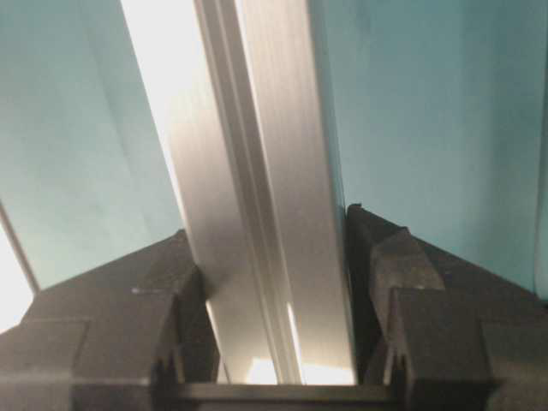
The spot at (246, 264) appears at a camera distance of 11.2 centimetres.
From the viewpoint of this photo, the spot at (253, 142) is 10.3 centimetres away.
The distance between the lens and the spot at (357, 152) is 44.5 centimetres.
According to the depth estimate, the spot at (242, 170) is 10.5 centimetres from the camera.
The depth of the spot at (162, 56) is 9.7 centimetres.
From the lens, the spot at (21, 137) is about 47.0 centimetres away.
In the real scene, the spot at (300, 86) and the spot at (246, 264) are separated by 3.7 centimetres, point to point.
